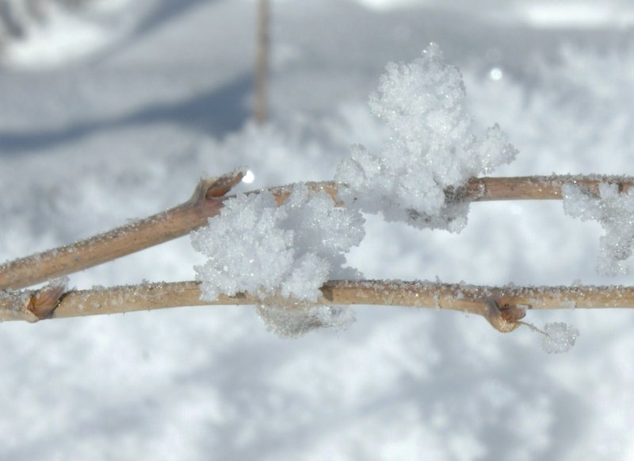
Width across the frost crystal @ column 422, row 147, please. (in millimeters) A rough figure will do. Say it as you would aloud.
Twenty-four millimetres
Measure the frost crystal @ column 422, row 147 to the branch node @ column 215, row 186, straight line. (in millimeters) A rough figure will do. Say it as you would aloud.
Twenty-nine millimetres
